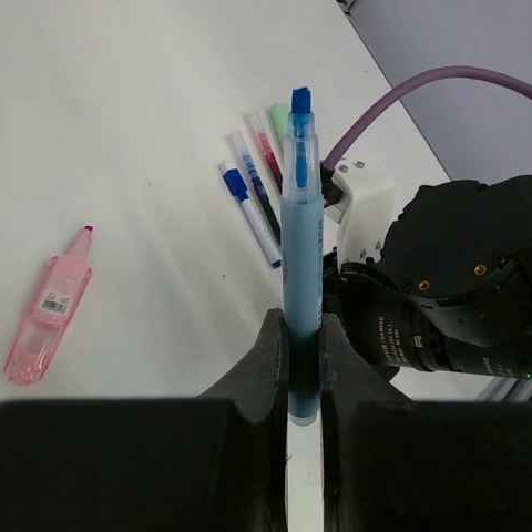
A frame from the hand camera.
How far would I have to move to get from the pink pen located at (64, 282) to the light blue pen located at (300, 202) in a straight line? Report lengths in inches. 9.3
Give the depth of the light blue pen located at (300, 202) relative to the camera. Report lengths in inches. 4.1
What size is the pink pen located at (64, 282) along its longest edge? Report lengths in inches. 4.5
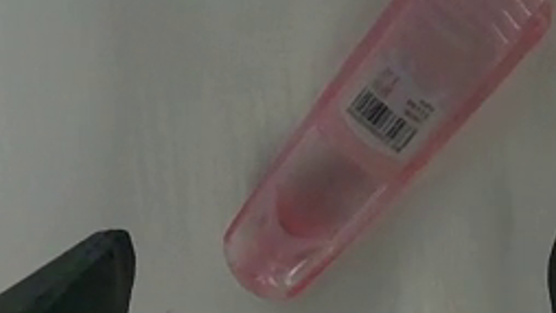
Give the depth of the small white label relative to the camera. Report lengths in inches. 6.4
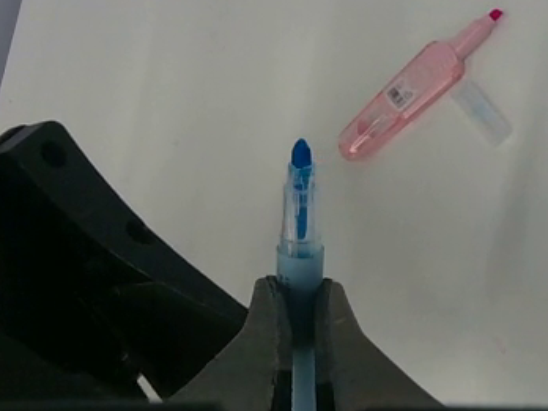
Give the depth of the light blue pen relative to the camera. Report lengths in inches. 5.5
